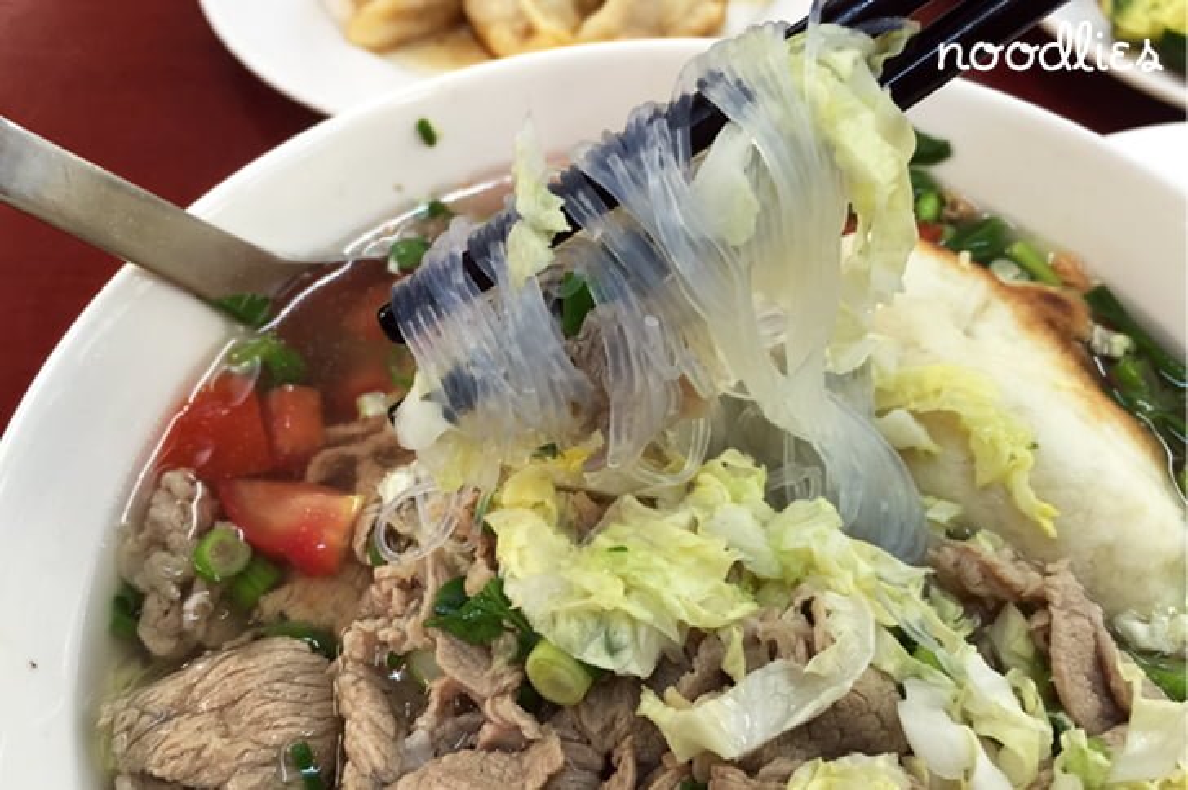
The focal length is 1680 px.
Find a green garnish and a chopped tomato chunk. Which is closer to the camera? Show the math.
Green garnish: at (478, 614), depth ≈ 27.0 cm
Chopped tomato chunk: at (292, 521), depth ≈ 30.4 cm
Compare the depths: 27.0 < 30.4
Closer to the camera: green garnish
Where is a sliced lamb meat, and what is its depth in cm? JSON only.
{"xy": [173, 570], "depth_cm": 29.7}
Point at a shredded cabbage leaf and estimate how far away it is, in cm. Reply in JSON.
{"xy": [614, 578], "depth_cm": 26.2}
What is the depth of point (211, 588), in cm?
29.8
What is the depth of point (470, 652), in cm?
27.2
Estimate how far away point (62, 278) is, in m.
0.358
